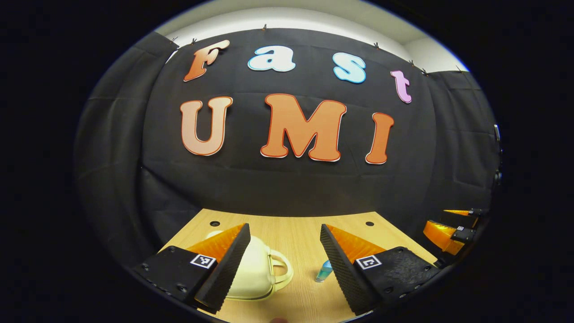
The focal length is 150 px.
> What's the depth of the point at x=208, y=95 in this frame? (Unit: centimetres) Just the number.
55.7
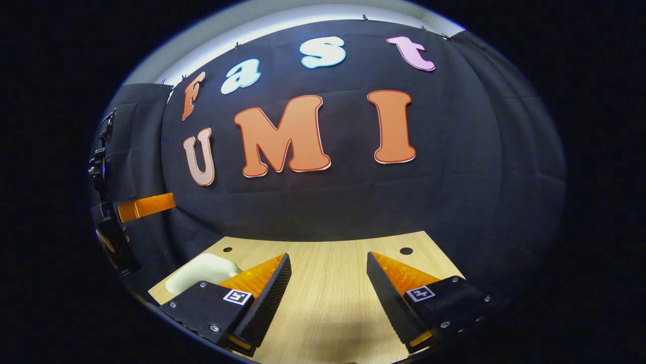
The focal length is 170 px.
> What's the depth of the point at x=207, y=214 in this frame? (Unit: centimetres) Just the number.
71.3
